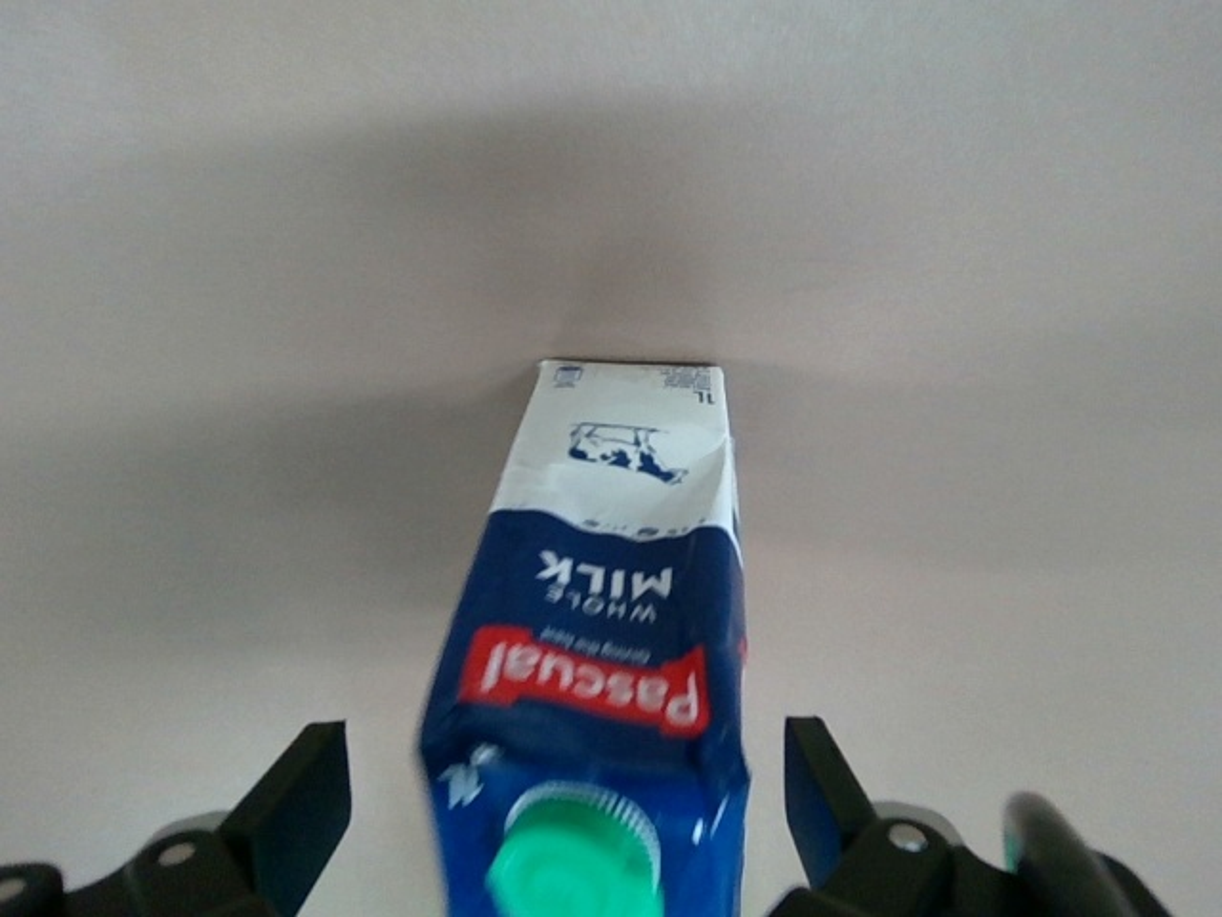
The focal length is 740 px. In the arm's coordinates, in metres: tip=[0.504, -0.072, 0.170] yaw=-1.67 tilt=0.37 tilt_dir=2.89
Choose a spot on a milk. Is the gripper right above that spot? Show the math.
Milk: pixel (611, 633)
Going straight down, the gripper lands at: (567, 730)
Gap right in the image ≈ 0.008 m
Gap up in the image ≈ 0.008 m
Image right, in the arm's axes = (cos(yaw), sin(yaw)) = (cos(-1.67), sin(-1.67)) = (-0.099, -0.995)
Image up, in the arm's axes = (-sin(yaw), cos(yaw)) = (0.995, -0.099)
Move = gap right * image right + gap up * image up = 0.008 * (-0.099, -0.995) + 0.008 * (0.995, -0.099) = (0.007, -0.009) m
Goal = tip + move = (0.504, -0.072) + (0.007, -0.009) = (0.511, -0.081) m
Distance to move = sqrt(0.007^2 + (-0.009)^2) = 0.011 m
Lined up (within 0.02 m)? 0.011 < 0.02, so yes
